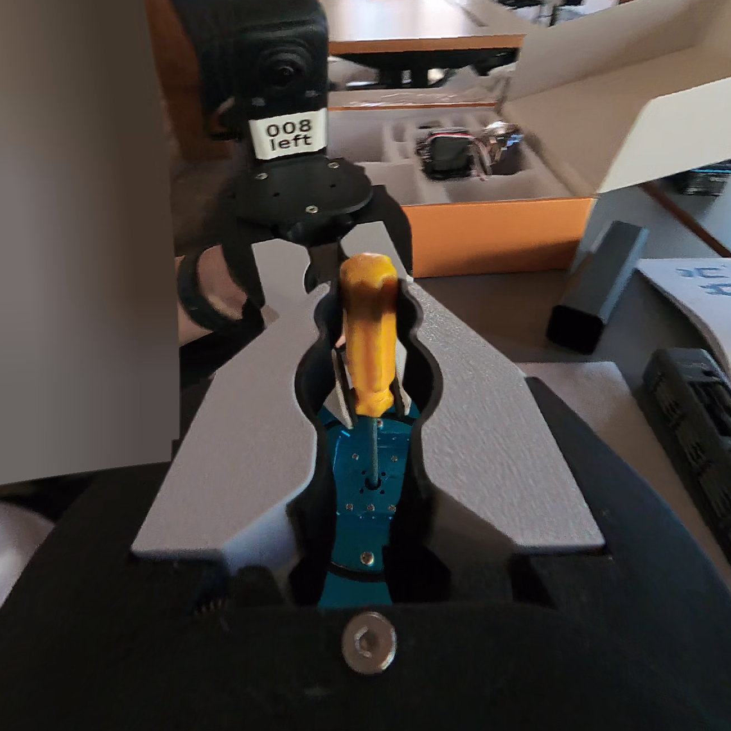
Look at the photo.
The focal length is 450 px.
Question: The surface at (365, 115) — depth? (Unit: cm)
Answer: 64

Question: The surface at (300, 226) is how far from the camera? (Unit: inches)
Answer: 9

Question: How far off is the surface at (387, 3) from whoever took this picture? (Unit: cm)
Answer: 177

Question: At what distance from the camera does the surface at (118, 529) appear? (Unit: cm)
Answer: 7

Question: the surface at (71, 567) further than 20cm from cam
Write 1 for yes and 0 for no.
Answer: 0

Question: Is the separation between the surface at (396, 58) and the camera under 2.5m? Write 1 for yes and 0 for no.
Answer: 1

